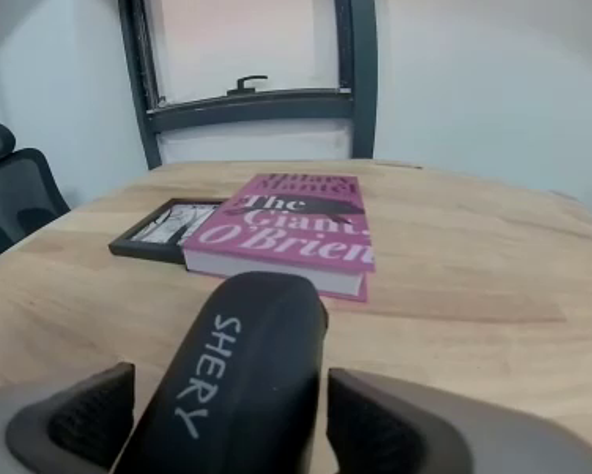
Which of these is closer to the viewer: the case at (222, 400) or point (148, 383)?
case at (222, 400)
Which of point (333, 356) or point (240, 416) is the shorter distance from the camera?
point (240, 416)
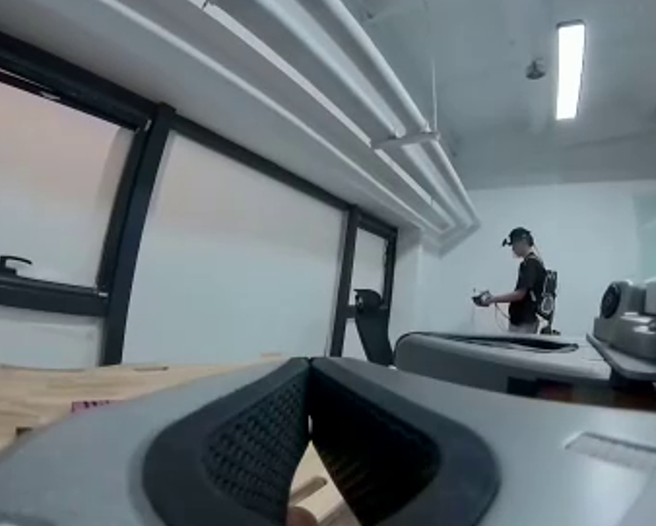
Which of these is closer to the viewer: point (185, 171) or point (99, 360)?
point (99, 360)
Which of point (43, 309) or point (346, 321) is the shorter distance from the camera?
point (43, 309)
